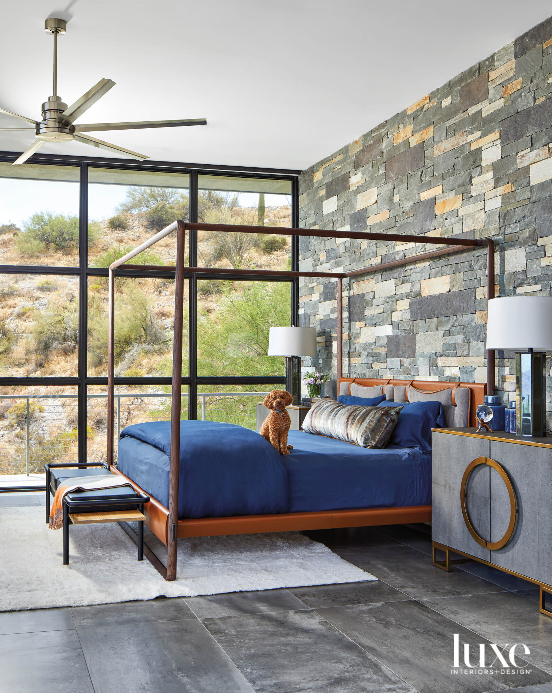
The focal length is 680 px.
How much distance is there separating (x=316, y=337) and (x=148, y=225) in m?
2.01

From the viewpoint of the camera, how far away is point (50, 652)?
2734 mm

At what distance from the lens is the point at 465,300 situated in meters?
4.66

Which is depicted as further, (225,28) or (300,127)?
(300,127)

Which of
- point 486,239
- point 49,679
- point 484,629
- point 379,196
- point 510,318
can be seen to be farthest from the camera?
point 379,196

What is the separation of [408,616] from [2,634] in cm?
179

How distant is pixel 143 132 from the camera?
19.7 ft

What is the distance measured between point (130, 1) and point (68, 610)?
3.24m

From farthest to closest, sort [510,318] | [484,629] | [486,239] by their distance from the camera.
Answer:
[486,239]
[510,318]
[484,629]

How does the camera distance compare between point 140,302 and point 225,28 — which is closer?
point 225,28

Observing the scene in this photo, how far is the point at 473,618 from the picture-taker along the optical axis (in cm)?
315

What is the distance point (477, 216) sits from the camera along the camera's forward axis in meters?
4.59

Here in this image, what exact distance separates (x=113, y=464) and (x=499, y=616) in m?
3.42

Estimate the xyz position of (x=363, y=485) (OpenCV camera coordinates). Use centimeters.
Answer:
(54, 86, 424)

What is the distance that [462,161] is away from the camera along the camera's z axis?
475 centimetres

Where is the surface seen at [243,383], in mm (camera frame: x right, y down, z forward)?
(-340, 383, 7098)

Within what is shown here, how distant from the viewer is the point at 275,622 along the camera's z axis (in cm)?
309

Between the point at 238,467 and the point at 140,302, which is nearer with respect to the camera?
the point at 238,467

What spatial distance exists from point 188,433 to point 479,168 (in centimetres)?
259

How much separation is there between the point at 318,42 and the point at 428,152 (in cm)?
127

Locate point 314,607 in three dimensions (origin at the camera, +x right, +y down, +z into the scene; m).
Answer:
(0.18, 1.25, 3.28)

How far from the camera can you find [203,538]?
451 cm

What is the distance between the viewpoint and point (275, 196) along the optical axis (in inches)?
288
